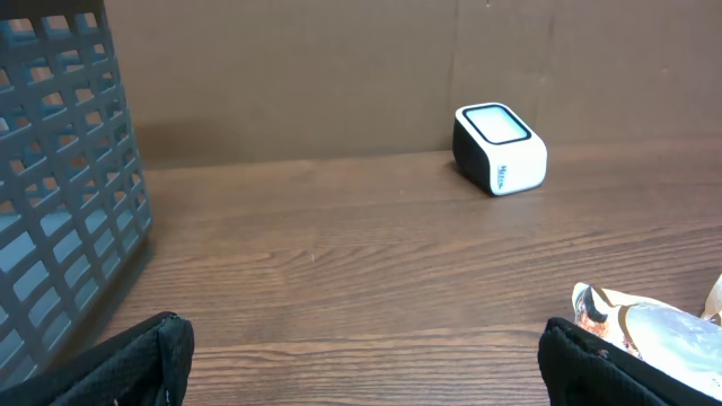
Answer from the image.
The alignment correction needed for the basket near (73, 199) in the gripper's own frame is 21.1 cm to the left and 4.1 cm down.
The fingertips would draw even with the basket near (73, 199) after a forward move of 16.9 cm.
